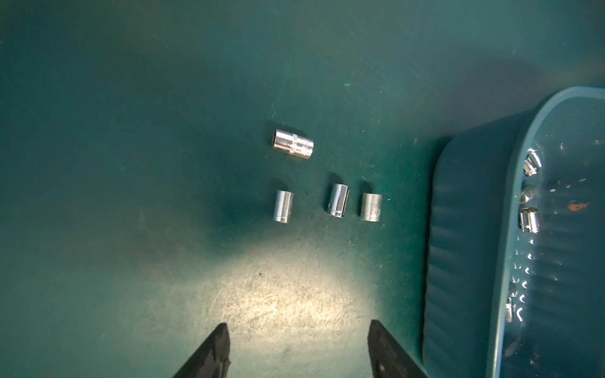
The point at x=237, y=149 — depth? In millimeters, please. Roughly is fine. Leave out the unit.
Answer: 128
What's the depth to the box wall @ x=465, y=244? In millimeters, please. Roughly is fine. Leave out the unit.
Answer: 145
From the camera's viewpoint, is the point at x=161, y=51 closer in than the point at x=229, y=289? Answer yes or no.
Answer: Yes
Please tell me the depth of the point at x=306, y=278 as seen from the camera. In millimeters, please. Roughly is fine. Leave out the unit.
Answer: 152
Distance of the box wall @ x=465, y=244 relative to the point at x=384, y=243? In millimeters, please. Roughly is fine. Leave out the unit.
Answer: 52
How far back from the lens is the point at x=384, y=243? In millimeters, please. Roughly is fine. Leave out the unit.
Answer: 169
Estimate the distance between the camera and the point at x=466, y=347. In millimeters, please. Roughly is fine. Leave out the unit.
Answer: 142
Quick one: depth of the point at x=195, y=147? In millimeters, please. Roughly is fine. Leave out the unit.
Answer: 121
